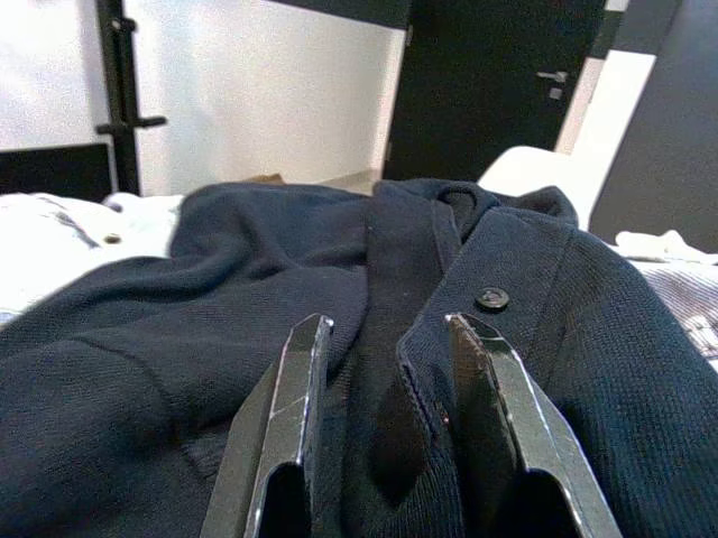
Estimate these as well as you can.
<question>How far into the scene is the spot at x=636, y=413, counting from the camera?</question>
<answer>8.9 cm.</answer>
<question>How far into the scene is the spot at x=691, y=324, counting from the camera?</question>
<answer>13.1 cm.</answer>
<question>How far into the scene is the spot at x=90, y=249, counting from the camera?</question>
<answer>18.7 cm.</answer>
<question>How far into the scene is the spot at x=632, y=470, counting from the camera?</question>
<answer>8.1 cm.</answer>
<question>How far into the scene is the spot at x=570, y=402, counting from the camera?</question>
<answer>9.7 cm.</answer>
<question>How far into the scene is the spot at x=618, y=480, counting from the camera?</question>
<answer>8.0 cm.</answer>
